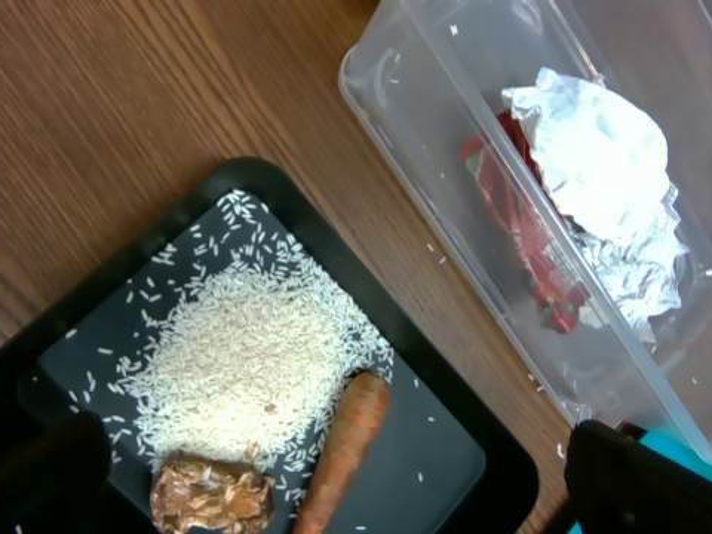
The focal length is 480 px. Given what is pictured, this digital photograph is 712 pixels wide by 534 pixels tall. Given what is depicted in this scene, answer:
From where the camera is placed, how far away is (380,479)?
0.30 m

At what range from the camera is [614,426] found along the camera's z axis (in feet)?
1.18

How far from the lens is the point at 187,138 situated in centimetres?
27.3

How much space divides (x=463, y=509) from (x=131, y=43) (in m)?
0.35

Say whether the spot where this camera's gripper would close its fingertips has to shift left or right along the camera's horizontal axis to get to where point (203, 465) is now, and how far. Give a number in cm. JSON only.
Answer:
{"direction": "left", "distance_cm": 7.9}

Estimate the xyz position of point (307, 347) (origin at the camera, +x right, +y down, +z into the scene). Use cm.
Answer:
(-2.9, 4.8, 28.8)

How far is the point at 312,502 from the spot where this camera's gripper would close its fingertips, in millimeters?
205

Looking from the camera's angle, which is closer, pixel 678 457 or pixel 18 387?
pixel 18 387

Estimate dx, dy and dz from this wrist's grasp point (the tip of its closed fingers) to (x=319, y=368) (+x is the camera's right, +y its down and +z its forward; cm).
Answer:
(-1.8, 2.7, 19.5)

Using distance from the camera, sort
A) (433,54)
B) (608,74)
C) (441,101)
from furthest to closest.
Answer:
1. (608,74)
2. (441,101)
3. (433,54)

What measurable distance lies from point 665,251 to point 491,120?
0.745 feet

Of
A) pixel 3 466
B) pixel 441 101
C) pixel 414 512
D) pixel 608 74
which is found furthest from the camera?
pixel 608 74

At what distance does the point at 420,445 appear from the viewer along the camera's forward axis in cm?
31.1

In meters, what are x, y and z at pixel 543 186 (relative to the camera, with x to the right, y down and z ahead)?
(0.116, -0.050, 0.303)

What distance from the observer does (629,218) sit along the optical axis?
1.069 feet

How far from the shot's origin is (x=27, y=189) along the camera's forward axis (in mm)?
244

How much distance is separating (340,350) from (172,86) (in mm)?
183

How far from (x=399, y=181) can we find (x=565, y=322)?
13.4 centimetres

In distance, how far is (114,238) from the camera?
0.26 m

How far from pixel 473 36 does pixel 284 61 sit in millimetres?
138

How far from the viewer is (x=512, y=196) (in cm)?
28.6

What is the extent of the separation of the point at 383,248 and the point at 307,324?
0.07 meters

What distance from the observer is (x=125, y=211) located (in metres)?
0.26

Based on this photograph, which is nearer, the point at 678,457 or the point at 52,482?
the point at 52,482

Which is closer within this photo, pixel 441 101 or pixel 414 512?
pixel 441 101

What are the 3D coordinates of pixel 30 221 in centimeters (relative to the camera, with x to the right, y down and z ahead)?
(-17.0, -2.4, 24.4)

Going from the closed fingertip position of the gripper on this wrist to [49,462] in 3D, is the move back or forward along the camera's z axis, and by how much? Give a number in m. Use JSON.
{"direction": "back", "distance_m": 0.020}
